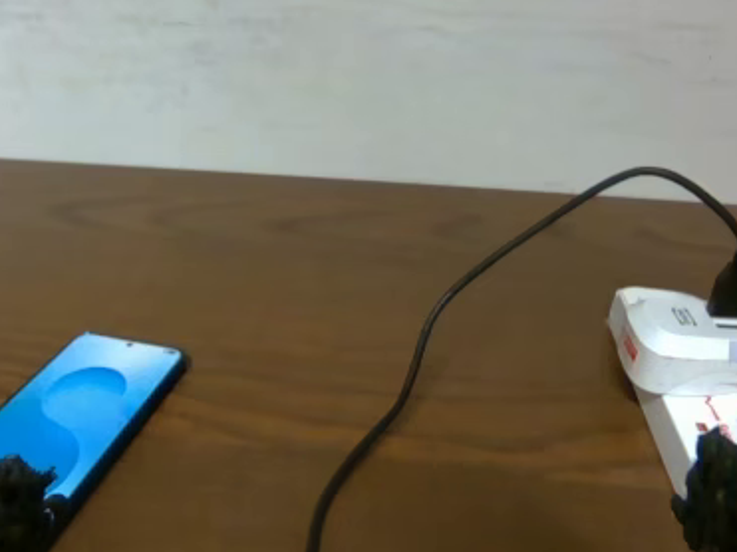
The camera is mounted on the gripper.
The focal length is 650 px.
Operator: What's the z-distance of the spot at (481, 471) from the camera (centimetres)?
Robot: ~31.2 cm
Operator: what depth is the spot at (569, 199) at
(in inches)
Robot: ~23.0 in
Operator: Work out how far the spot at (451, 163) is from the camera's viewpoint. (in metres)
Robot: ~0.600 m
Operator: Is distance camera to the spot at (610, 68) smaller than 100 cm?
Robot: yes
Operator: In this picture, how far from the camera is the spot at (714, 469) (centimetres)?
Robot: ~8.9 cm
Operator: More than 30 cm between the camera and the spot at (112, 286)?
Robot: yes
